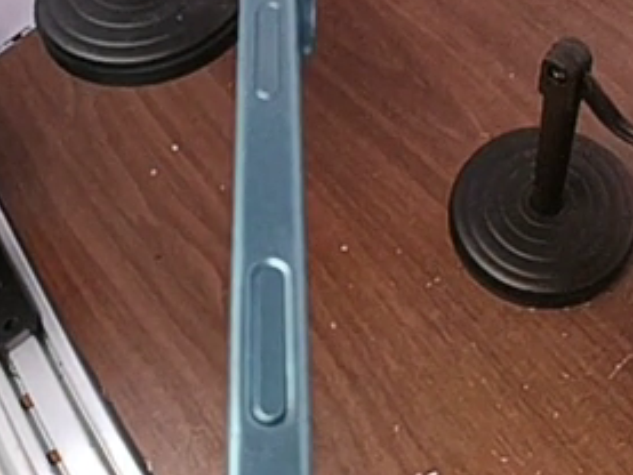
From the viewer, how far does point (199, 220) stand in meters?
0.49

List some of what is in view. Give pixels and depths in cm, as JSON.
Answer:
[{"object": "blue phone", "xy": [270, 279], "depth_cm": 7.8}]

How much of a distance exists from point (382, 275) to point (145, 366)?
150mm

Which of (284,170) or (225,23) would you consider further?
(225,23)

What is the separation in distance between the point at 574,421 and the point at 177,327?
0.23m

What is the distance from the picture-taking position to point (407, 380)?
1.362 ft

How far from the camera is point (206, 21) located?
34.0 cm

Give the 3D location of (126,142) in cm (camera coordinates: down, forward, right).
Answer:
(-6.6, 52.6, -13.1)

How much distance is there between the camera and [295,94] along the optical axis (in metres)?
0.09

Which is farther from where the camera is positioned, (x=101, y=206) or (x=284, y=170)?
(x=101, y=206)

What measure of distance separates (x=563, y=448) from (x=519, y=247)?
0.365ft

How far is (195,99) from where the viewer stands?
1.742 ft

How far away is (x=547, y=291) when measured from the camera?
0.41 meters

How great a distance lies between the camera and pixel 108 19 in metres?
0.34

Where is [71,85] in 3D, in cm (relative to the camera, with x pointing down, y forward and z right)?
(-11.6, 56.2, -18.5)

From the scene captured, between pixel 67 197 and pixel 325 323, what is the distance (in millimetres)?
207

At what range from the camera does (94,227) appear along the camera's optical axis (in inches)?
19.68

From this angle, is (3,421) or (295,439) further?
(3,421)
